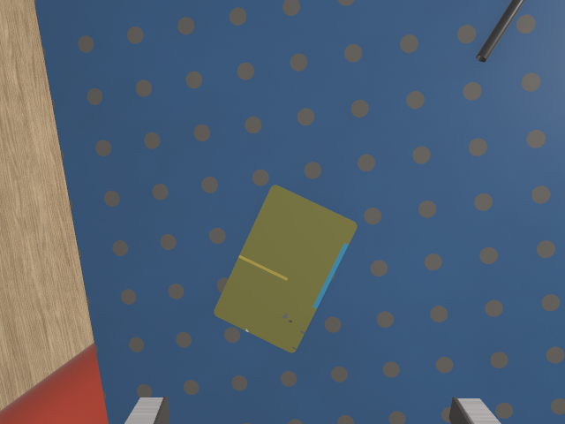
<question>Tell me which way, left or right, the TCP should go for the spot at pixel (335, 310).</question>
<answer>Right.</answer>
<question>how far do the fingers have to go forward to get to the spot at pixel (478, 318)
No need to be exact.</question>
<answer>Roughly 9 cm.</answer>
<question>How far does the TCP still need to travel forward to reach the level of the spot at pixel (335, 310)? No need to be exact.</question>
<answer>Roughly 9 cm.</answer>
<question>How far do the fingertips need to slide left or right to match up with the spot at pixel (497, 346)? No need to be exact.</question>
<answer>Right: 11 cm.</answer>
<question>from the fingertips, is the card under 4 cm away
Reply YES or NO.</question>
<answer>NO.</answer>
